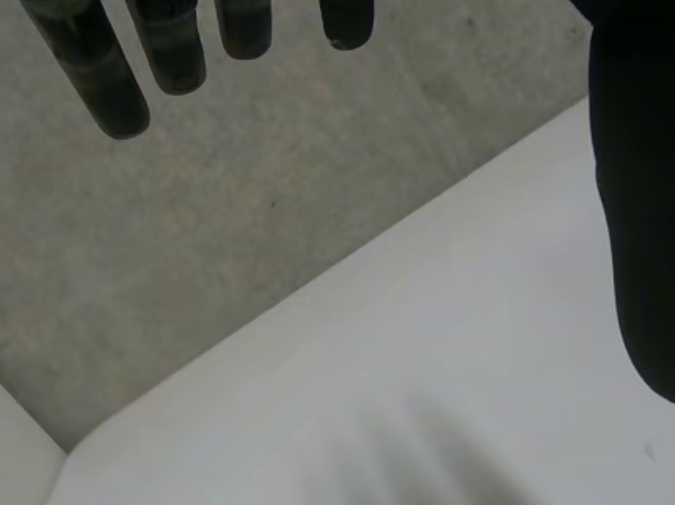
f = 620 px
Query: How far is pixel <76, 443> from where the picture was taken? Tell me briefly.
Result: Relative to the camera, pixel <76, 443> sits at a depth of 28.3 in.
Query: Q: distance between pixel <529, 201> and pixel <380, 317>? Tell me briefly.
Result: Between pixel <529, 201> and pixel <380, 317>, the distance is 7.4 in.
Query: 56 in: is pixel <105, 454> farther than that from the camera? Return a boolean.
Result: false
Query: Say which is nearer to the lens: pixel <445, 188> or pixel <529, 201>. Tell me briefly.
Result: Measured from the camera, the closer of pixel <445, 188> and pixel <529, 201> is pixel <529, 201>.
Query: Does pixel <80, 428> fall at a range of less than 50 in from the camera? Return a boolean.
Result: true
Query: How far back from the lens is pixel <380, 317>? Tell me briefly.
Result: In camera coordinates, pixel <380, 317> has a depth of 20.8 in.
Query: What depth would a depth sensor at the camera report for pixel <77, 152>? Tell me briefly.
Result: The camera sees pixel <77, 152> at a depth of 26.2 in.
